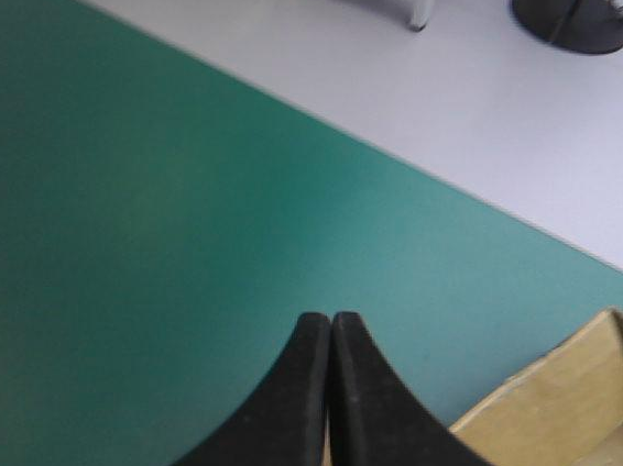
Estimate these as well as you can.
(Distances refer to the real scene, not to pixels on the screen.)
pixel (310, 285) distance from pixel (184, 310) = 12.8 cm.
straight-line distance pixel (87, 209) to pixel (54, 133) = 12.7 cm.
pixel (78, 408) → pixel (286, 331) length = 19.1 cm.
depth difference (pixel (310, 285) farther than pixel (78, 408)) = 8.4 cm.
